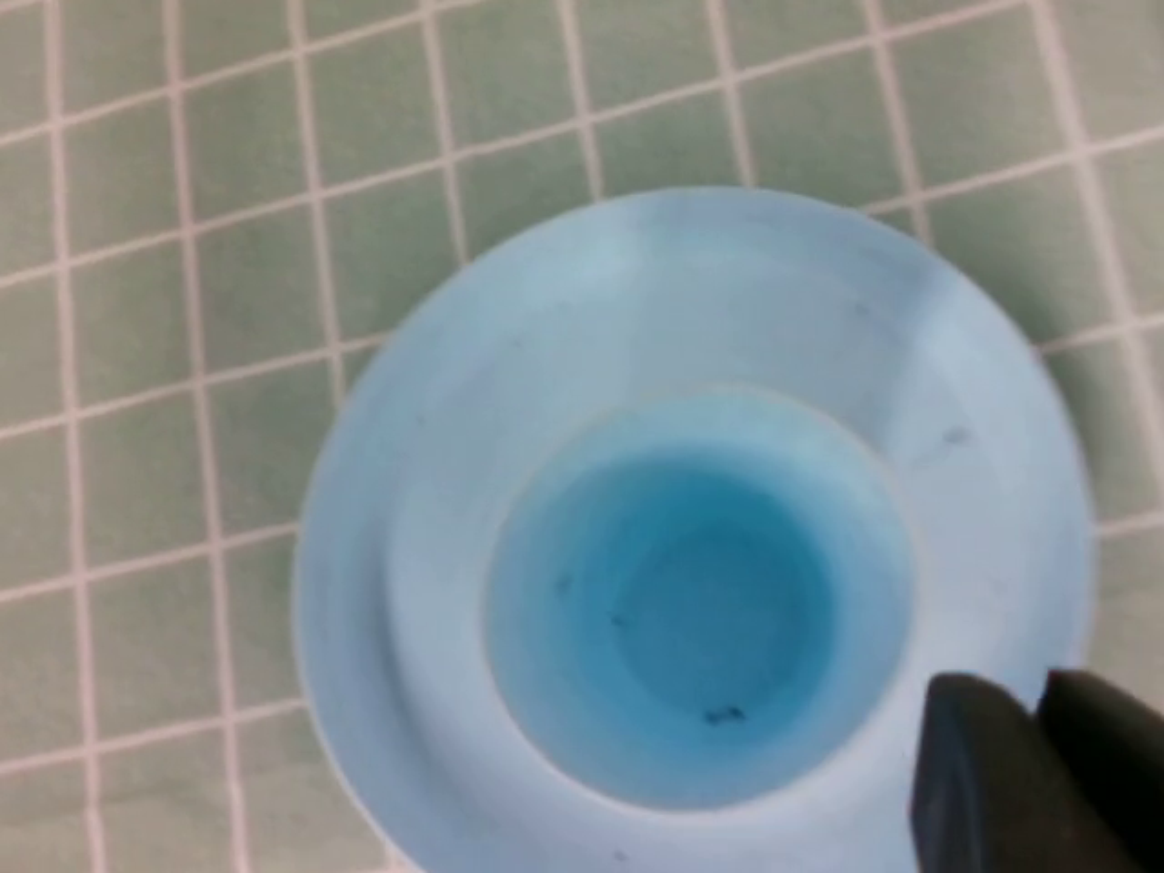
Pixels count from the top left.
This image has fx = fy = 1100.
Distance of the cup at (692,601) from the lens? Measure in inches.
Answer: 11.4 inches
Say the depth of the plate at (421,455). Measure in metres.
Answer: 0.304 metres
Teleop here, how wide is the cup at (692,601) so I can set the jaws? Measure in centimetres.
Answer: 11.3 centimetres
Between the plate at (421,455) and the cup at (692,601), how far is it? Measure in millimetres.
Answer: 84 millimetres
